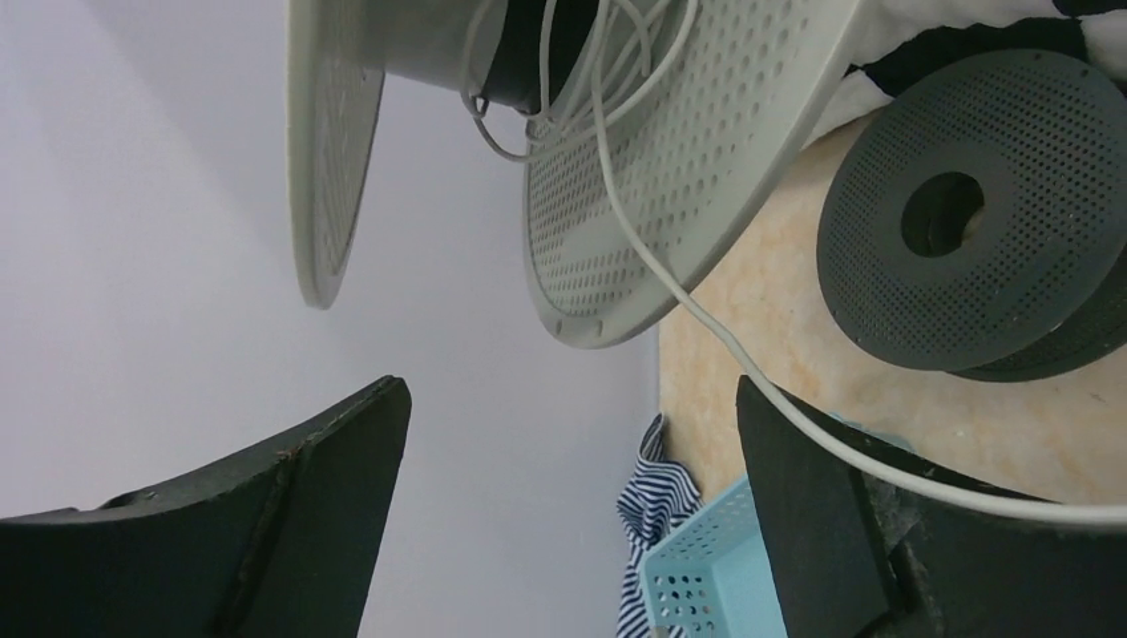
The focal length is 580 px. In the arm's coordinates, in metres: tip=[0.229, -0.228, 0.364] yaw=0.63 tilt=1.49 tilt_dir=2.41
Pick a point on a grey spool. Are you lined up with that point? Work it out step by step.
Grey spool: at (1000, 122)
Where the gripper would land, going straight down: right of the picture
Error right in the picture ~ -0.009 m
Error up in the picture ~ 0.206 m
Picture right, in the arm's axes = (cos(yaw), sin(yaw)) = (cos(0.63), sin(0.63)) = (0.808, 0.589)
Picture up, in the arm's axes = (-sin(yaw), cos(yaw)) = (-0.589, 0.808)
Move = error right * picture right + error up * picture up = -0.009 * (0.808, 0.589) + 0.206 * (-0.589, 0.808) = (-0.129, 0.161) m
Goal = tip + move = (0.229, -0.228) + (-0.129, 0.161) = (0.100, -0.067) m
Distance to move = sqrt((-0.129)**2 + 0.161**2) = 0.206 m
Lined up (within 0.02 m)? 0.206 >= 0.02, so no
